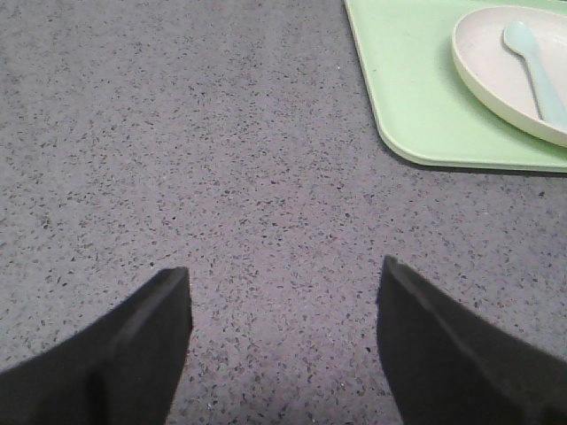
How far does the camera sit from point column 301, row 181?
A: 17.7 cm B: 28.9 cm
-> B
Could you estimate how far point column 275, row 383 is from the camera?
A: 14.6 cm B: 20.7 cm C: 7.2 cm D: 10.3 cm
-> B
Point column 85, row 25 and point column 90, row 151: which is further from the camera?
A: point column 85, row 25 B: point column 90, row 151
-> A
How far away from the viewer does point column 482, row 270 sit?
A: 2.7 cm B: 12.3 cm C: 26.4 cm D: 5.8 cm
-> C
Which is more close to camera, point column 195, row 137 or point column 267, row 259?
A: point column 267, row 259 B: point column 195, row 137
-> A
